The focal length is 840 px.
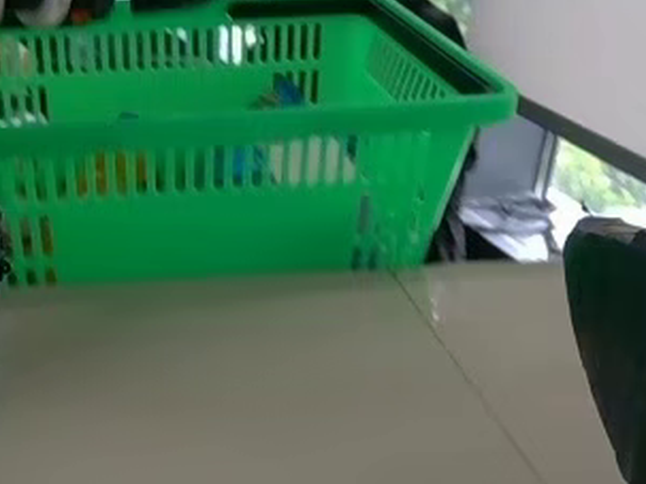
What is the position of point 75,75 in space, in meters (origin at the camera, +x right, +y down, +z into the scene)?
(-0.239, -0.161, 0.774)

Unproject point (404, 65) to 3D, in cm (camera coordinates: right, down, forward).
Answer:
(6.7, -15.1, 71.9)

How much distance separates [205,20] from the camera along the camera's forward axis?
79.0 centimetres

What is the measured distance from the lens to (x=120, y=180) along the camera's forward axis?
52.8 cm

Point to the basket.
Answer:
(186,137)

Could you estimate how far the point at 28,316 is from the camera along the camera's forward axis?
49.6 centimetres

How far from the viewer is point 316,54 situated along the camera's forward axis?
82.1cm

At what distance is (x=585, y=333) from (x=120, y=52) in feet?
2.430

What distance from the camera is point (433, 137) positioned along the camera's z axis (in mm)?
581

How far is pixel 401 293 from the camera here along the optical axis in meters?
0.579

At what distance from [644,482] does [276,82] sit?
0.757m

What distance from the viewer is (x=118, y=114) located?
31.37 inches

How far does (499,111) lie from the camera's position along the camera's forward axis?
569mm

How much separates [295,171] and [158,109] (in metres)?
0.282

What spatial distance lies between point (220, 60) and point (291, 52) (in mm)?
70
